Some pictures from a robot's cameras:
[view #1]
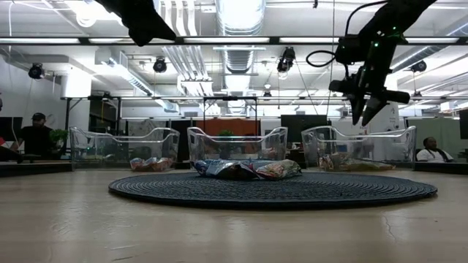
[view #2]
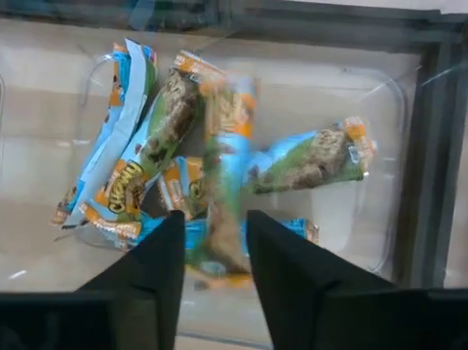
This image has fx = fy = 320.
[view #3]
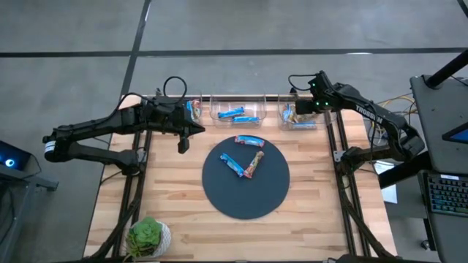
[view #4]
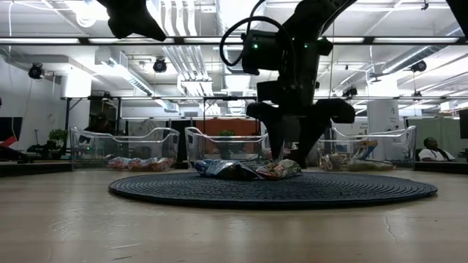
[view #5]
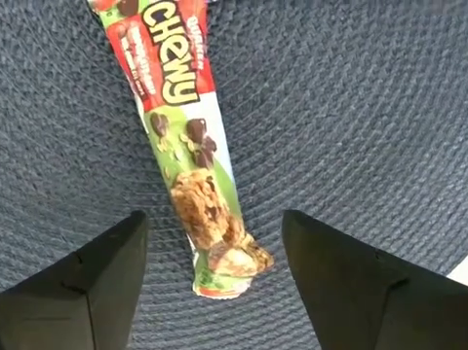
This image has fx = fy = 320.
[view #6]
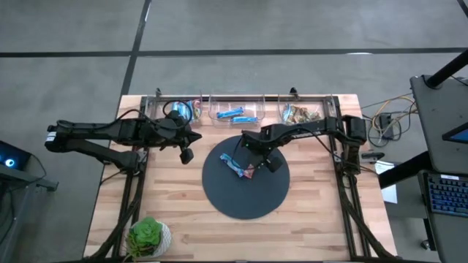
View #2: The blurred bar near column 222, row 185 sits 7.7 centimeters from the gripper's fingertips.
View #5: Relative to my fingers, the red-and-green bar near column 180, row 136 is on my left.
